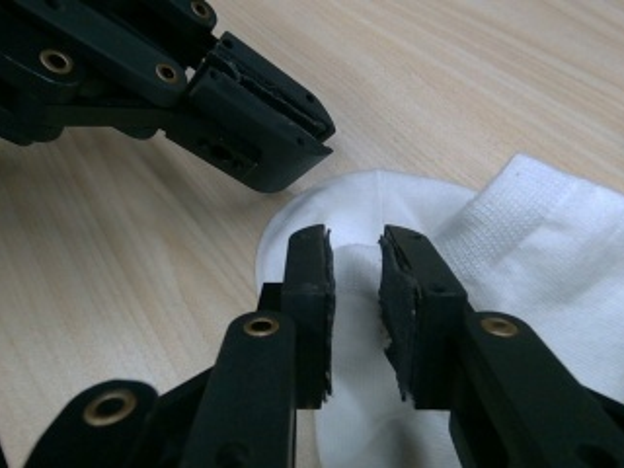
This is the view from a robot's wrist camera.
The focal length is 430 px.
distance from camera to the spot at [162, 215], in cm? approx. 14.8 centimeters
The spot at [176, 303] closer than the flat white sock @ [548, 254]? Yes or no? no
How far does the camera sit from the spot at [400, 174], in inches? approx. 5.6 inches
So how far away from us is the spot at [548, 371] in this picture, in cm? approx. 5.6 centimeters
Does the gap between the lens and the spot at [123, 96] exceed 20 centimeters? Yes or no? no
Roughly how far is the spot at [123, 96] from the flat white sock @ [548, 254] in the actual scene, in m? approx. 0.107 meters
